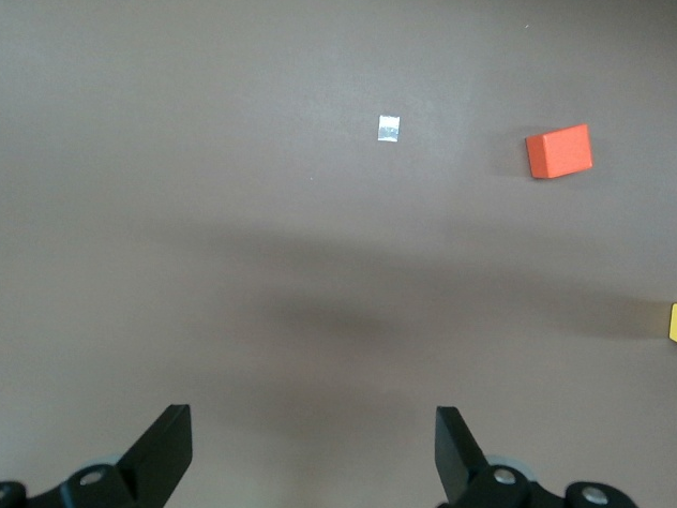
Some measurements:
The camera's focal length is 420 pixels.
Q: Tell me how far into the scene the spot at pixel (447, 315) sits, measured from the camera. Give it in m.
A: 0.553 m
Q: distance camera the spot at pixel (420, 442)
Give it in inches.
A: 23.4 in
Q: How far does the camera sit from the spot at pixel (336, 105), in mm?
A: 503 mm
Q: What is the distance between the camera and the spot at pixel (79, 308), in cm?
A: 57.4 cm
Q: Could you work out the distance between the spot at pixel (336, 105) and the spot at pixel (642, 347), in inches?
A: 20.3 in
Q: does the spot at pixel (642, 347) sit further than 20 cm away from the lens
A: Yes
